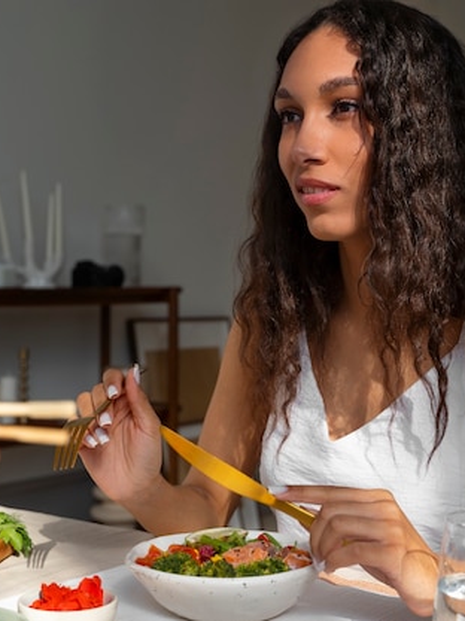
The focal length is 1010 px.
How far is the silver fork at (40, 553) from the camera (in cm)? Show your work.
Opposite edges: (48, 541), (33, 569)
True size ≈ 4.1 cm
Apparent size = √((48 - 33)² + (569 - 541)²) = 32 px
Distance from the camera = focal length · true size / apparent size = 1010 · 4.1 / 32 = 129.4 cm
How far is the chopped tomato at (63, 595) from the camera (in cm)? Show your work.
Opposite edges: (30, 604), (104, 592)
True size ≈ 7.3 cm
Apparent size = √((104 - 30)² + (604 - 592)²) = 75 px
Distance from the camera = focal length · true size / apparent size = 1010 · 7.3 / 75 = 98.3 cm
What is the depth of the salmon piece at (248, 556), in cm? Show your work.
Opposite edges: (225, 560), (267, 548)
True size ≈ 4.8 cm
Apparent size = √((267 - 225)² + (560 - 548)²) = 44 px
Distance from the camera = focal length · true size / apparent size = 1010 · 4.8 / 44 = 110.2 cm
